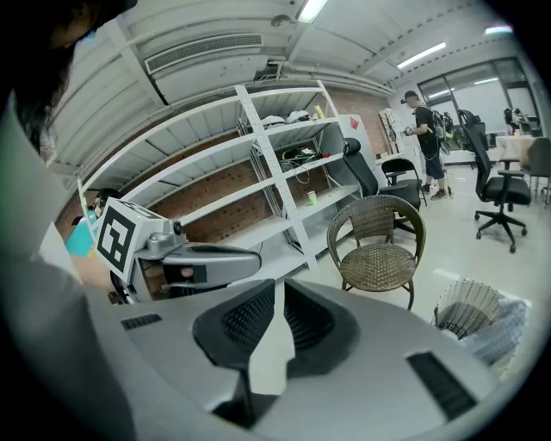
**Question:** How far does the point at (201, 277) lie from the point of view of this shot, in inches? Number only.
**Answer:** 4.4

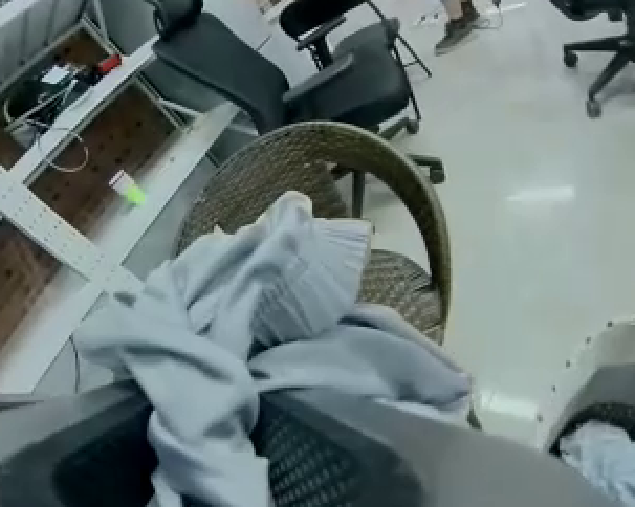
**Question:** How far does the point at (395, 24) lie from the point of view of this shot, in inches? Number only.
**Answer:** 57.3

